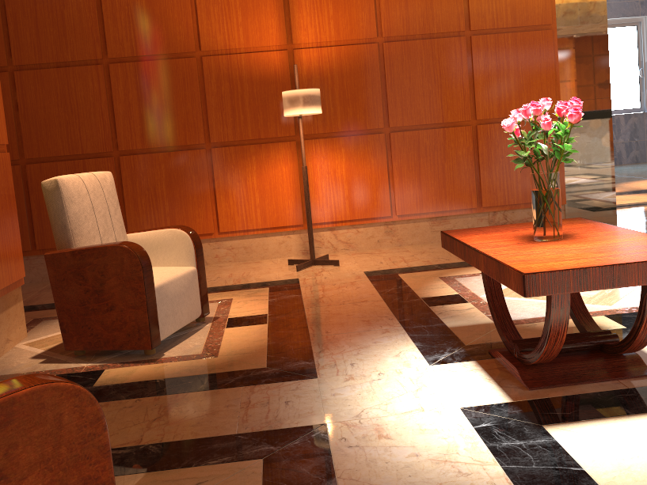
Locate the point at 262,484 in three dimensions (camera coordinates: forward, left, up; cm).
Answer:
(221, 19, -74)

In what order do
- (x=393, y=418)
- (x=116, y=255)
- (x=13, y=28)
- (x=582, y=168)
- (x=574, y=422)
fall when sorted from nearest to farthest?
1. (x=574, y=422)
2. (x=393, y=418)
3. (x=116, y=255)
4. (x=13, y=28)
5. (x=582, y=168)

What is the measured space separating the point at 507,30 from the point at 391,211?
76.4 inches

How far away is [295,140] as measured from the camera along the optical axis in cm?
623

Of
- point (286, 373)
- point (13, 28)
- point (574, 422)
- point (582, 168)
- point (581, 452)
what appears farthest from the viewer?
point (582, 168)

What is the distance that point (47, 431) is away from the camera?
145 centimetres

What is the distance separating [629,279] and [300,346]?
1739mm

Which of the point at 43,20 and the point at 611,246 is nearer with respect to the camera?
the point at 611,246

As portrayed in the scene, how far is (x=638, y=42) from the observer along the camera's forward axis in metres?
14.0

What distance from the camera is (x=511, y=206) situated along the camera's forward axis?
254 inches

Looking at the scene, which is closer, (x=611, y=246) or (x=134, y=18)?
(x=611, y=246)

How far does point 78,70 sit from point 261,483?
189 inches

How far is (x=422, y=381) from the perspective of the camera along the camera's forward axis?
9.70 ft

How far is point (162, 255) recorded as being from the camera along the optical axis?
4.22 metres

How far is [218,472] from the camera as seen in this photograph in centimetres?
231

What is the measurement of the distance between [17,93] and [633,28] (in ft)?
40.5

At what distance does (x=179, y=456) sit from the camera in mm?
2461

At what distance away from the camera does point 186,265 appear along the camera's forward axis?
4186 millimetres

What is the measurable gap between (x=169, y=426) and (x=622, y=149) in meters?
13.5

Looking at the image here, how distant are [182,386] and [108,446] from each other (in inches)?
64.7

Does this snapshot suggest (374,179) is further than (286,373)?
Yes

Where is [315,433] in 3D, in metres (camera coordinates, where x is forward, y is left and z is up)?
(2.54, 0.03, -0.68)

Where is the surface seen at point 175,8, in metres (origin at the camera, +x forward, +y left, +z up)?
(5.98, 1.28, 2.03)
